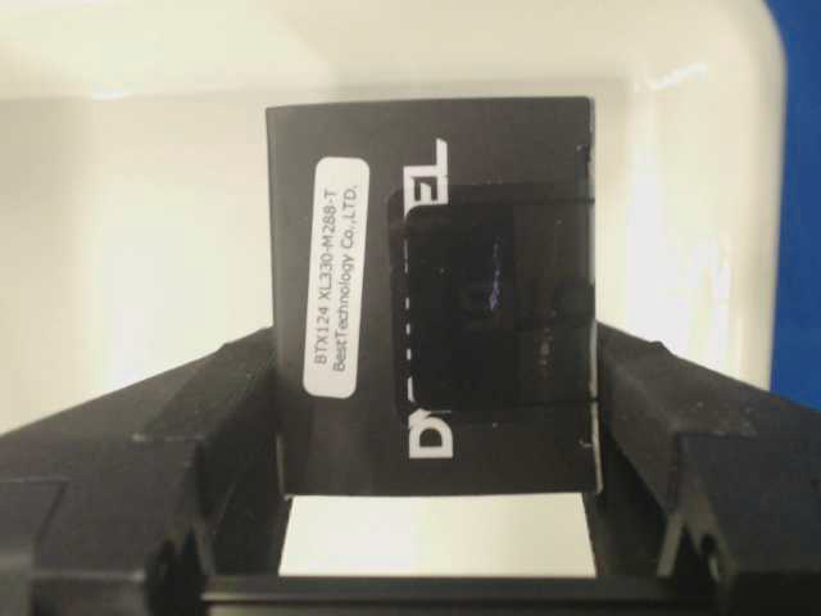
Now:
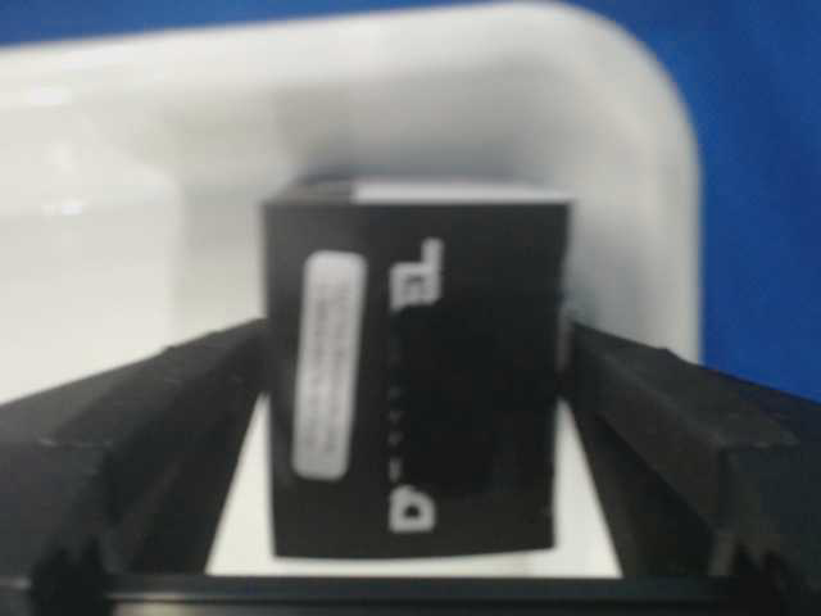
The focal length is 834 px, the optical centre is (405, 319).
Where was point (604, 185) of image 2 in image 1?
[720, 96]
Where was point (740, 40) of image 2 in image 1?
out of view
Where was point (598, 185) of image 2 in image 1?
[715, 96]
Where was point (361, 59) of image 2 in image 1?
out of view
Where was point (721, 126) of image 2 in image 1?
[812, 60]
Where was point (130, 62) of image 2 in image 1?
out of view
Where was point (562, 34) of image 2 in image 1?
out of view
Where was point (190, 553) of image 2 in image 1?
on the gripper
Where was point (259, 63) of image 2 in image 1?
out of view
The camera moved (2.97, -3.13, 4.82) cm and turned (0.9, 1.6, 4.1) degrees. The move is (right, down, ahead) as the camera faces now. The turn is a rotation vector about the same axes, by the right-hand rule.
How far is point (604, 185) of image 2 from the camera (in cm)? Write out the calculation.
Match in image 1: (720, 96)
Lens distortion: small
Corrected for the turn = (720, 96) rotated by (-0.9, -1.6, -4.1) degrees = (676, 91)
Parallax in y = 91 − 185 = -94 px
Pixels from centre = 91 − 319 = -228 px
Depth = (focal length × move down − pixels from centre × move ahead) / parallax = (834 × (-3.13) − (-228) × 4.82) / (-94) = (-2610.42 − (-1098.96)) / (-94) = -1511.46 / (-94) = 16.1 cm
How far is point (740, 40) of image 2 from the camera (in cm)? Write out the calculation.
Match in image 1: out of view, so can't triangulate
Estimated depth ≈ 17.0 cm
